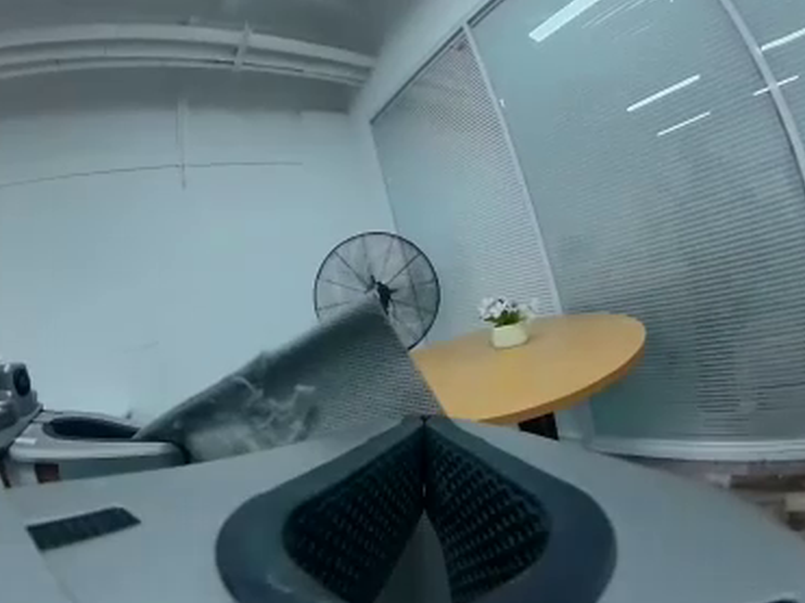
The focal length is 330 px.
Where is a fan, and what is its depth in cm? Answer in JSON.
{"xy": [378, 263], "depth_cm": 200.7}
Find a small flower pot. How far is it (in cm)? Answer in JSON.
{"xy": [508, 337], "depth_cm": 109.2}
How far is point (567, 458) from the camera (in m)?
0.070
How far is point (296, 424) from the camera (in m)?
0.167
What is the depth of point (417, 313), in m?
2.016
